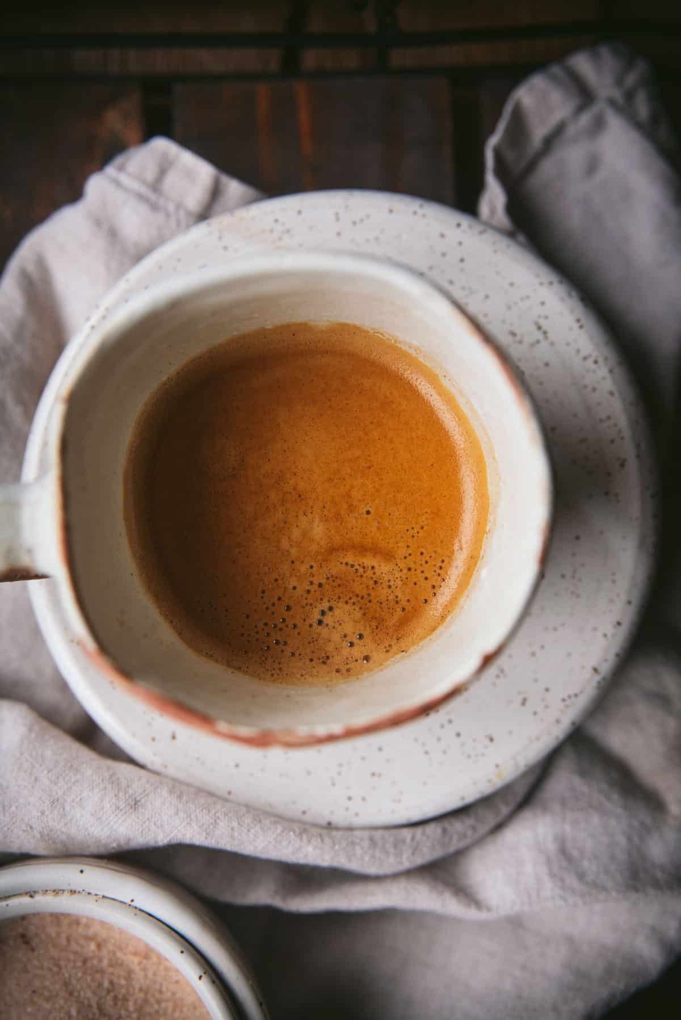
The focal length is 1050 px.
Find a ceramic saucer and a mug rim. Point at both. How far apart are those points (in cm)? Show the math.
Ceramic saucer: at (575, 558), depth ≈ 23.4 cm
Mug rim: at (195, 287), depth ≈ 19.9 cm
Difference across the image ≈ 9.6 cm
Depth difference = 23.4 - 19.9 = 3.5 cm
Total distance = √(difference across the image² + depth difference²) = √(9.6² + 3.5²) = 10.2 cm
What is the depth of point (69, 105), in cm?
29.6
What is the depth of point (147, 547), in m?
0.244
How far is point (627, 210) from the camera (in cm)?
28.1
